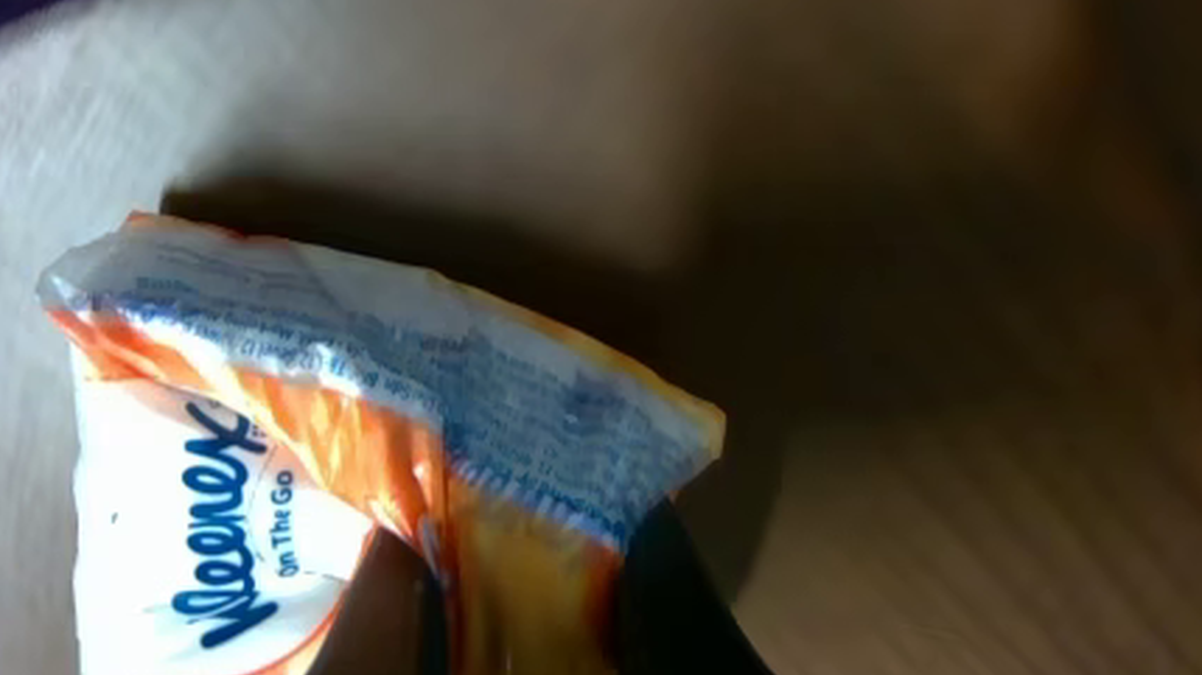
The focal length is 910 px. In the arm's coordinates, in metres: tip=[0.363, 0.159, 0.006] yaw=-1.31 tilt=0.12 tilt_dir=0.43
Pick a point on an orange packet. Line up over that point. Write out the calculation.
Orange packet: pixel (421, 415)
Spot straight below the gripper: (507, 469)
Gap right in the image ≈ -0.007 m
Gap up in the image ≈ 0.021 m
Image right, in the arm's axes = (cos(yaw), sin(yaw)) = (cos(-1.31), sin(-1.31)) = (0.258, -0.966)
Image up, in the arm's axes = (-sin(yaw), cos(yaw)) = (0.966, 0.258)
Move = gap right × image right + gap up × image up = -0.007 × (0.258, -0.966) + 0.021 × (0.966, 0.258) = (0.018, 0.012) m
Target = tip + move = (0.363, 0.159) + (0.018, 0.012) = (0.381, 0.171) m
Length of the move = √(0.018² + 0.012²) = 0.022 m
Lined up to begin with (within 0.02 m)? 0.022 ≥ 0.02, so no
